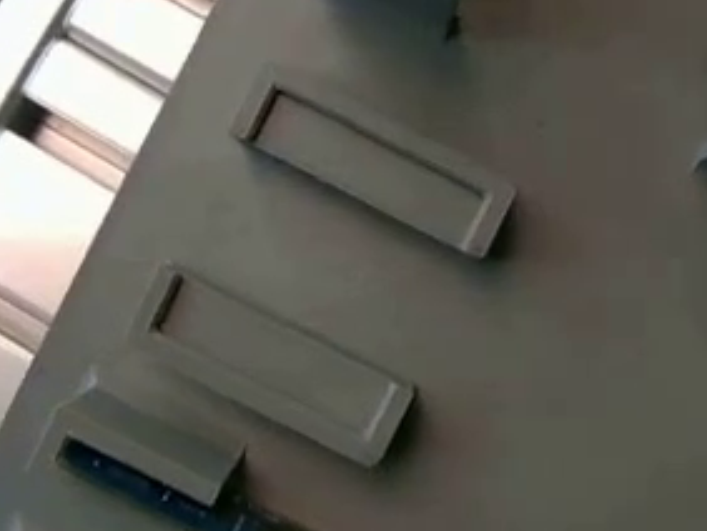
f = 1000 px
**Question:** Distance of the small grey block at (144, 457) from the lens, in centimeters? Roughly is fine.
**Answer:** Maybe 19 centimeters.

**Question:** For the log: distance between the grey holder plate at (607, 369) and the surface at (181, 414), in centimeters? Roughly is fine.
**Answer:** Roughly 9 centimeters.

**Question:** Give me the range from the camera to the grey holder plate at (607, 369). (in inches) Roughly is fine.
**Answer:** That's 8 inches.

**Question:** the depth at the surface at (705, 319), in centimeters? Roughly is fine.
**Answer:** It's 21 centimeters away.

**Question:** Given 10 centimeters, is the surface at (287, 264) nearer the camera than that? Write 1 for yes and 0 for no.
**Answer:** 0

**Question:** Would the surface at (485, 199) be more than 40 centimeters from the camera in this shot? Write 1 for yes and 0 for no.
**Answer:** 0

